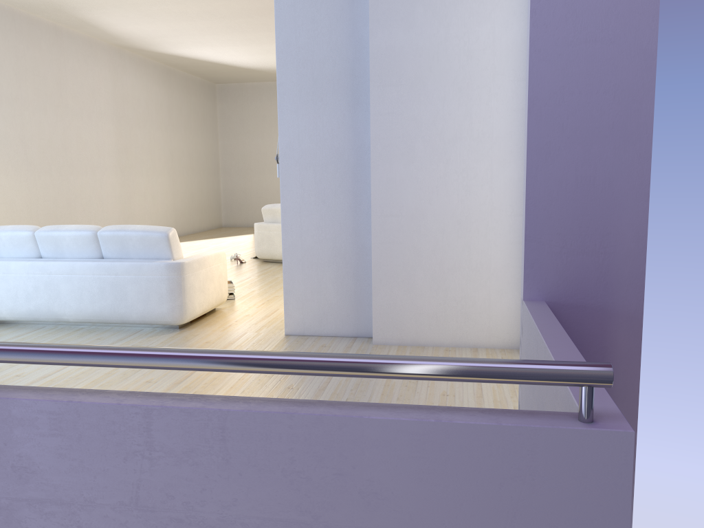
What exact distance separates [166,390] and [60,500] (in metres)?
2.34

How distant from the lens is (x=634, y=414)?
2170 millimetres

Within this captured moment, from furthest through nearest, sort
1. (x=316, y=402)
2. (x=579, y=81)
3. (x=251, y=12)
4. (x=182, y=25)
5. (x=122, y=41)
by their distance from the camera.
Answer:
(x=122, y=41) → (x=182, y=25) → (x=251, y=12) → (x=579, y=81) → (x=316, y=402)

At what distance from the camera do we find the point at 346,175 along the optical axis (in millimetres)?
4531

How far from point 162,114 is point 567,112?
1169 cm

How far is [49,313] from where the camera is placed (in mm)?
5122

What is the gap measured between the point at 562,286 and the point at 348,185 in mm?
2598

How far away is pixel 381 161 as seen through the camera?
428 cm

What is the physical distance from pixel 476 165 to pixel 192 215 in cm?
1078

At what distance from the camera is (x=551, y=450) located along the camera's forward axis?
109cm

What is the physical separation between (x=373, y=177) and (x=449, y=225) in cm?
63

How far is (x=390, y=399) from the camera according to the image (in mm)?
3381

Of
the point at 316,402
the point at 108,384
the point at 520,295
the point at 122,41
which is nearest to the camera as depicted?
the point at 316,402

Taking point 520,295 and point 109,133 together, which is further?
point 109,133

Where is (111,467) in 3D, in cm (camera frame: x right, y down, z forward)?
(-50, 42, 125)

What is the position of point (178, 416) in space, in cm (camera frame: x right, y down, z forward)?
(-34, 30, 121)

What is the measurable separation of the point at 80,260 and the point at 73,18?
5548mm

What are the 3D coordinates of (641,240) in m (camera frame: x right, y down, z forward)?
(0.99, -0.08, 2.09)

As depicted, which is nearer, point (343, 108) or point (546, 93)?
point (546, 93)

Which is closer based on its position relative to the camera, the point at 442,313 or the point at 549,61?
the point at 549,61

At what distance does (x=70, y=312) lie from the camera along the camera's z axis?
5086mm

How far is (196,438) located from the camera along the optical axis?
121cm

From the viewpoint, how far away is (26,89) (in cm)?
856
